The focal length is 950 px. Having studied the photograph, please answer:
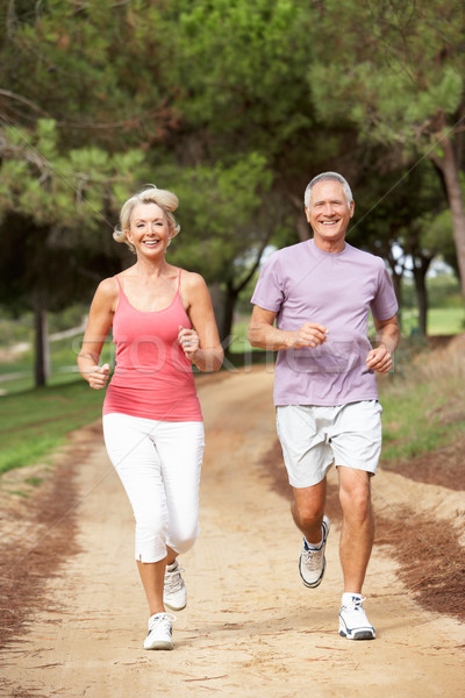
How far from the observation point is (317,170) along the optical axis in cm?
2719

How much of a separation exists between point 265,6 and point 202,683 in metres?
20.4

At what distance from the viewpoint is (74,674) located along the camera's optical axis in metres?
4.33

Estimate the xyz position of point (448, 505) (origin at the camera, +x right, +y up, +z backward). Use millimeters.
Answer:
(1763, -1278, -7727)

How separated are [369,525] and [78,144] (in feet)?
48.1

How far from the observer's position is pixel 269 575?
684 cm

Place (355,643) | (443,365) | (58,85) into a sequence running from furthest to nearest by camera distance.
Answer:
(58,85)
(443,365)
(355,643)

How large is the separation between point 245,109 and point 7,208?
11601mm

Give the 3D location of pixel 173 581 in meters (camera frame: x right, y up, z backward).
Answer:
(-0.32, -1.27, -5.20)

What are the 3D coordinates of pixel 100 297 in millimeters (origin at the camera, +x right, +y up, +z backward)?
(-695, 273, -4980)

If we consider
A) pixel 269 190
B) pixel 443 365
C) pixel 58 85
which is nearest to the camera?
pixel 443 365

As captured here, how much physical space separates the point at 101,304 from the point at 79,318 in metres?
62.7

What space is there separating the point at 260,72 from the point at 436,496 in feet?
55.6

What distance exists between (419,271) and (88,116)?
72.7 ft

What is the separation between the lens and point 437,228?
109ft

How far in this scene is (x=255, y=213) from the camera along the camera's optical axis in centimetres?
2795

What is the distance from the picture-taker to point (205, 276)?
24219mm

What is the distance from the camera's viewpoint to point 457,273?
41125 millimetres

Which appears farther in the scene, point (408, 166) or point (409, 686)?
point (408, 166)

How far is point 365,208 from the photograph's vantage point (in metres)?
31.5

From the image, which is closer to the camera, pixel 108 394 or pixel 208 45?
pixel 108 394

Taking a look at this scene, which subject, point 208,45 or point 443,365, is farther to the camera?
point 208,45

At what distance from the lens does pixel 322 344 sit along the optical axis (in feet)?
16.5
